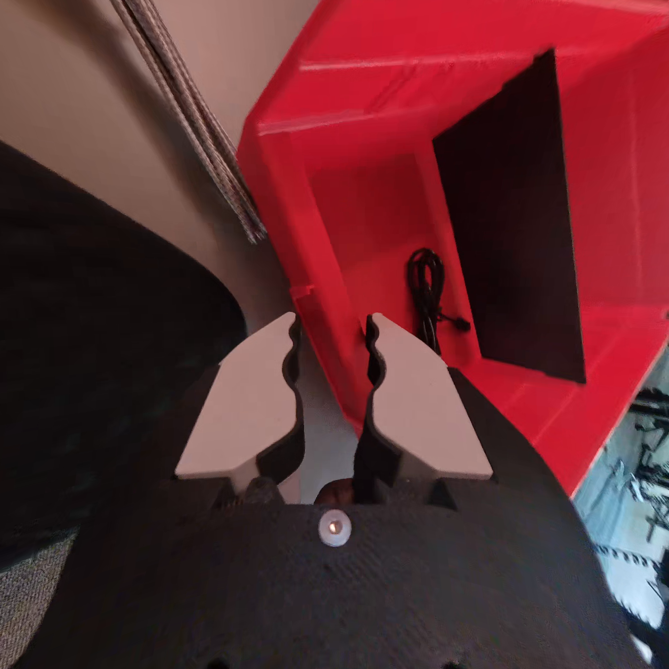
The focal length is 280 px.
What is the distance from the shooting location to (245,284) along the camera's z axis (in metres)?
0.15

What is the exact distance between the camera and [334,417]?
189mm

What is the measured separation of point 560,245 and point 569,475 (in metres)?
0.13

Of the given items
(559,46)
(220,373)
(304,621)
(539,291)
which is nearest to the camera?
(304,621)

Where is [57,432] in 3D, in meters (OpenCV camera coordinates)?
(-0.102, 0.036, 0.104)

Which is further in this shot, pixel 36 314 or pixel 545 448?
pixel 545 448

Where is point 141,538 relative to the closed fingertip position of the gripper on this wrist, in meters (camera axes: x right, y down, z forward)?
(-0.035, 0.045, -0.093)

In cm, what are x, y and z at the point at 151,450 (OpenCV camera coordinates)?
(-4.4, 2.8, 6.7)

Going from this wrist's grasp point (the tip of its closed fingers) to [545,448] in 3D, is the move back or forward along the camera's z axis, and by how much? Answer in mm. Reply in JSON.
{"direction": "forward", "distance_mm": 20}

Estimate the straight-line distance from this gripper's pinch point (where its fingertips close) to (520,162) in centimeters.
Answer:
13.9

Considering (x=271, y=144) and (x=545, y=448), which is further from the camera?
(x=545, y=448)

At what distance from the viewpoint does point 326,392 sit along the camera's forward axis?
0.606 ft

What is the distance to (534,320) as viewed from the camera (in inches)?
7.71

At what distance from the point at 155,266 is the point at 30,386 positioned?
6.0cm

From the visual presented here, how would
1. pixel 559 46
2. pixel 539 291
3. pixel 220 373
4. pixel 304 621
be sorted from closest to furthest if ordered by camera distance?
pixel 304 621, pixel 220 373, pixel 559 46, pixel 539 291

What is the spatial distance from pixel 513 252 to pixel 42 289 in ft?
0.79

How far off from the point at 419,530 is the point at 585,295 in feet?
1.05

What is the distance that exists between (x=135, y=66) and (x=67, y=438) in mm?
158

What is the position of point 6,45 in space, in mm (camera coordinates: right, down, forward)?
(-121, -106, 103)

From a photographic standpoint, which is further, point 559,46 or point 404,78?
point 559,46

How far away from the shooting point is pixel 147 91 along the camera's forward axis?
125 millimetres

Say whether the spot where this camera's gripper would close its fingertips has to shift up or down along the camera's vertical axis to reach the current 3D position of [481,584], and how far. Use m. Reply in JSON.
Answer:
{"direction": "down", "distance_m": 0.047}

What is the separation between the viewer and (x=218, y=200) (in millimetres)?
144

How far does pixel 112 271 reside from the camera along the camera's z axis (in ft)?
0.36

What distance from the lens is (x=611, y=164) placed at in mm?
216

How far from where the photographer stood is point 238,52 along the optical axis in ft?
0.47
